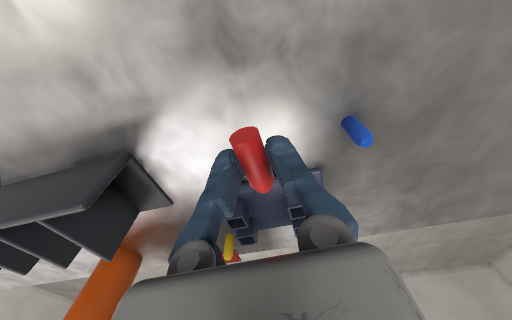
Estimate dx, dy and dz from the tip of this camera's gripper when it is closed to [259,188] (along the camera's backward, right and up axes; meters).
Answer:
(0.003, 0.003, -0.021)

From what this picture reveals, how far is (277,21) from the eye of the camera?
15.9cm

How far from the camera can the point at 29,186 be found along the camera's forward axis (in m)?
0.241

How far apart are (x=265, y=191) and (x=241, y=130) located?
45 mm

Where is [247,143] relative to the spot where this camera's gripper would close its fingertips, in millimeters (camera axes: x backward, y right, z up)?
(24, -4, 7)

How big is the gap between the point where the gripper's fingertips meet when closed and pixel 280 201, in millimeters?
180

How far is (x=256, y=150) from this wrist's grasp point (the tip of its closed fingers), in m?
0.020

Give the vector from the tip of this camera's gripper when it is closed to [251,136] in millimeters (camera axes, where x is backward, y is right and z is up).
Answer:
(22, -1, 11)

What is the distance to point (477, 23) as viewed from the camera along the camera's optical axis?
162 millimetres

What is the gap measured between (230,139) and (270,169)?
33mm

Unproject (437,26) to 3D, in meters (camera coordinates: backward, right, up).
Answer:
(-0.162, 0.161, 0.119)

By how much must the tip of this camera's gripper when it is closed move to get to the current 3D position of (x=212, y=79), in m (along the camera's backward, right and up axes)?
(-0.064, -0.044, 0.080)

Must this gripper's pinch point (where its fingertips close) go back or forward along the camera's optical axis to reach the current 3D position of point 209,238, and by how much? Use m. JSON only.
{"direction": "back", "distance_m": 0.044}

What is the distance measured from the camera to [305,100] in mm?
202

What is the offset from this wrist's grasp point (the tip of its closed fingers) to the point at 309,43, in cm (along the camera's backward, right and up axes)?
(-4.6, 5.1, 10.6)

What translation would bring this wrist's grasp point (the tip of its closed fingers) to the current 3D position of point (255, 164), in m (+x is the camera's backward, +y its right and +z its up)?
(0.015, 0.001, -0.005)

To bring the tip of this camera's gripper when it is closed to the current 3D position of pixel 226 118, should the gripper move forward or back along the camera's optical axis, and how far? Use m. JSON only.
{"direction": "forward", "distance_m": 0.091}

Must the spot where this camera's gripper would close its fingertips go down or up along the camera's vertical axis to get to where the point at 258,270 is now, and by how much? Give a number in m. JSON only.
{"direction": "down", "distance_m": 0.029}

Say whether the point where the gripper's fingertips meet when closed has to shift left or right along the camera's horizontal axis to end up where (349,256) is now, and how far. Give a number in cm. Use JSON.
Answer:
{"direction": "right", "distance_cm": 2.2}

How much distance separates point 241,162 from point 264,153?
15 millimetres
